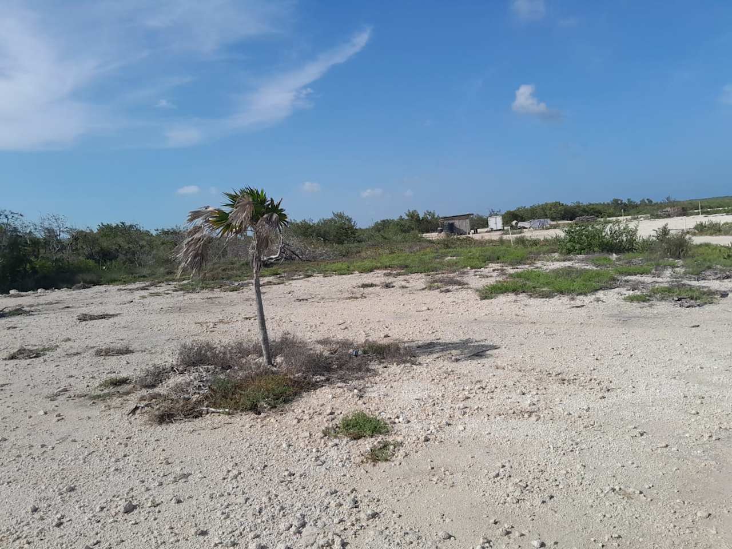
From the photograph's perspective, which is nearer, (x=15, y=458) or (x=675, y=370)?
(x=15, y=458)

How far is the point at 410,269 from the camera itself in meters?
18.5

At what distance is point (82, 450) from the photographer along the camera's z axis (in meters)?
4.82

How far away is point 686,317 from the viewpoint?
29.0 ft

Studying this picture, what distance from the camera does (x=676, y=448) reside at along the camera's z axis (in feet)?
14.0

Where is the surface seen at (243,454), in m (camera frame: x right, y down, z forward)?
(-1.11, 1.64, 4.60)

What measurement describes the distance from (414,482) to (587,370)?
3.41 meters

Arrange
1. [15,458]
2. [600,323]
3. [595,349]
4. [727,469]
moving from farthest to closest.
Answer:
[600,323] > [595,349] > [15,458] > [727,469]

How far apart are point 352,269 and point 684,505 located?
17.9 m

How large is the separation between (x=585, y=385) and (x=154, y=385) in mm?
5374

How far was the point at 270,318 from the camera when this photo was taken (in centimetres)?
1144

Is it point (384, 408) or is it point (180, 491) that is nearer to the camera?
point (180, 491)

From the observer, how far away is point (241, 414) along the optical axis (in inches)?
217

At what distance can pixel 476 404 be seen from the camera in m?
5.46

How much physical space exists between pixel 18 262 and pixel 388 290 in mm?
16988

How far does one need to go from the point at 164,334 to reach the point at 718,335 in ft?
31.9

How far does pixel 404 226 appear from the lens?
4731cm

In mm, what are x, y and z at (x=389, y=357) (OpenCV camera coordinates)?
(344, 1205, 7332)

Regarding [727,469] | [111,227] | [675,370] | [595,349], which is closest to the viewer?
[727,469]

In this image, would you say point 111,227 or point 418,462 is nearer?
point 418,462

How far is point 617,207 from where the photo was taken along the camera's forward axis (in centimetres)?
6209

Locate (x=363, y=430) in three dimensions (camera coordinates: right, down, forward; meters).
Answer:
(-0.02, 1.51, 4.91)

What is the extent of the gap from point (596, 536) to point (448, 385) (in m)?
2.95
